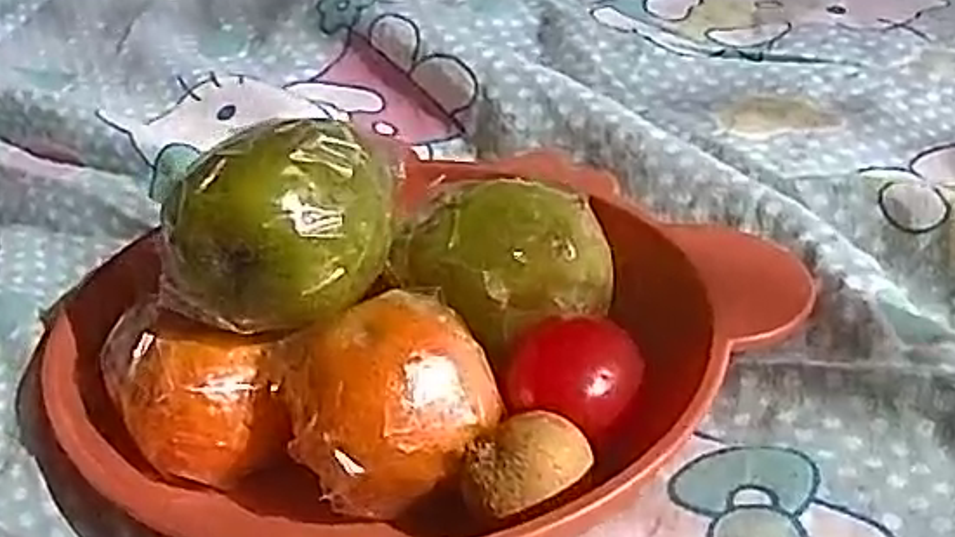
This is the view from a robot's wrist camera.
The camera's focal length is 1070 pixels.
The side of the image the red tomato @ (572, 365) must move toward to reach the green fruit @ (282, 225) is the left.
Answer: to be horizontally centred in the photo, the orange plate @ (697, 294) moves left.
In image terms, the vertical direction the red tomato @ (572, 365) must move to reach the green fruit @ (282, 225) is up.
